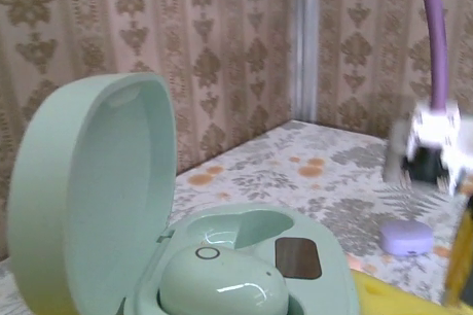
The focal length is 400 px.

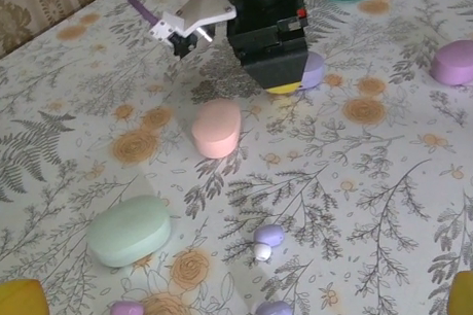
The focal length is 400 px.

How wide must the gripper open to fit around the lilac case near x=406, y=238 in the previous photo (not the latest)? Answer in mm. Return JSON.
{"answer_mm": 56}
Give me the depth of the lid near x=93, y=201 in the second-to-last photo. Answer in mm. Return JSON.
{"answer_mm": 69}
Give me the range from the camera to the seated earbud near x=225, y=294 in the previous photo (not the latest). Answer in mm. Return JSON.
{"answer_mm": 60}
